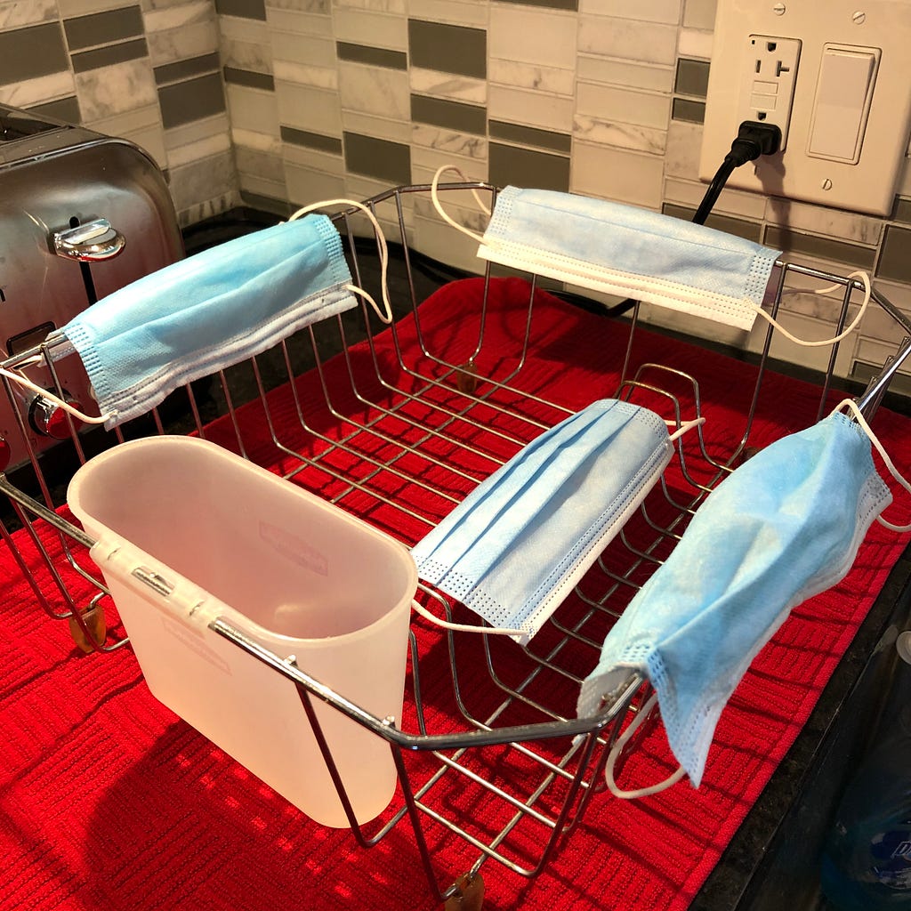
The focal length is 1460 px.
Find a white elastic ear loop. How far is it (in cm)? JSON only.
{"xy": [380, 245], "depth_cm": 78.9}
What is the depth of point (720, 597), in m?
0.58
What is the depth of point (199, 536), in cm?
70.8
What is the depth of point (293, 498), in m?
0.66
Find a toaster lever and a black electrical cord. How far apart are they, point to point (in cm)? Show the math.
Toaster lever: pixel (88, 241), depth ~ 76.4 cm
Black electrical cord: pixel (737, 157), depth ~ 81.5 cm
Difference in the image plane ~ 35.4 cm
Depth difference = 81.5 - 76.4 = 5.1 cm
Distance = sqrt(difference in the image plane**2 + depth difference**2) = sqrt(35.4**2 + 5.1**2) = 35.8 cm
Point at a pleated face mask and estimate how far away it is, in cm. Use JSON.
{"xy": [742, 578], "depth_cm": 58.7}
